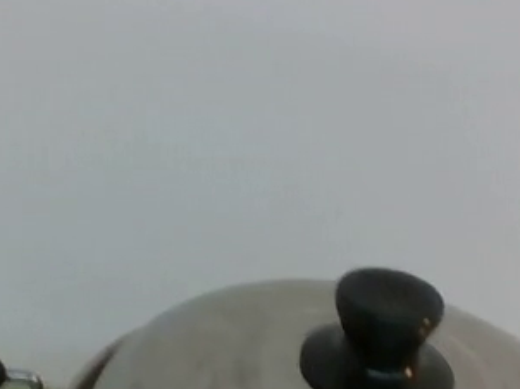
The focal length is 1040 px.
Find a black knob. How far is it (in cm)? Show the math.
Pixel: (388, 310)
Endpoints: (340, 320), (441, 320)
Size in pixels = 441 - 340 = 101 px
True size: about 3.4 cm
Depth = focal length * true size / size in pixels = 1040 * 3.4 / 101 = 35.0 cm
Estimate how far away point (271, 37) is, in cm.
52.4
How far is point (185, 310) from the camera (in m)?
0.424
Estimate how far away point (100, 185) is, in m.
0.570
